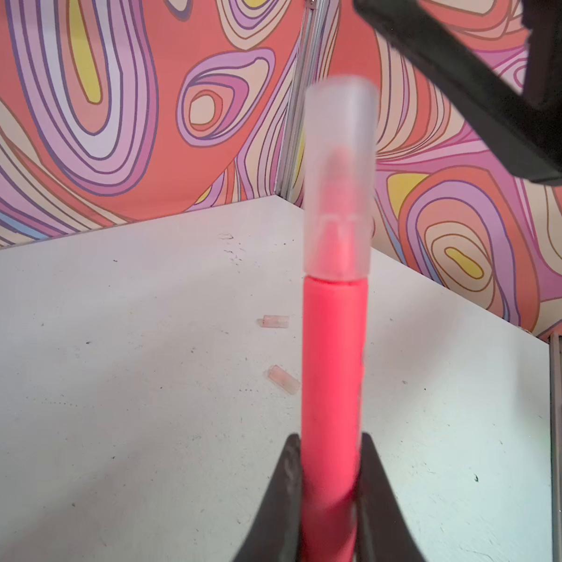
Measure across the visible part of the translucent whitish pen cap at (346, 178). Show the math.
Physical span: about 1.3 cm
Edges: (304, 177), (373, 180)
Span in pixels = sqrt((373 - 304)^2 + (180 - 177)^2) = 69 px
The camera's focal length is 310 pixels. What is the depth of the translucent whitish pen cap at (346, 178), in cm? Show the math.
Depth = focal length * physical span / span in pixels = 310 * 1.3 / 69 = 5.8 cm
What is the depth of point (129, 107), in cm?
51.4
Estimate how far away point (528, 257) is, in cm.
61.4
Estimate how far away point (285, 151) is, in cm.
85.7
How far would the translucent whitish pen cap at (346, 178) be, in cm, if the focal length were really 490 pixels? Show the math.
Depth = focal length * physical span / span in pixels = 490 * 1.3 / 69 = 9.2 cm
